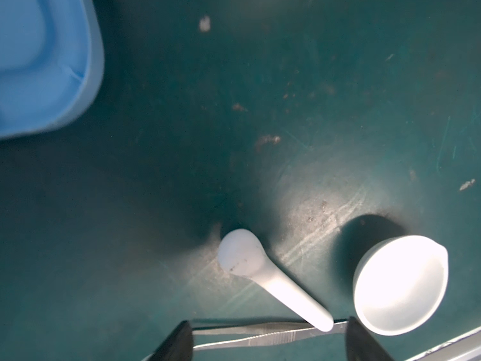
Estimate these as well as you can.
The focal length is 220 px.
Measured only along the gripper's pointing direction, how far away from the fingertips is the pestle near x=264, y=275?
1.5 in

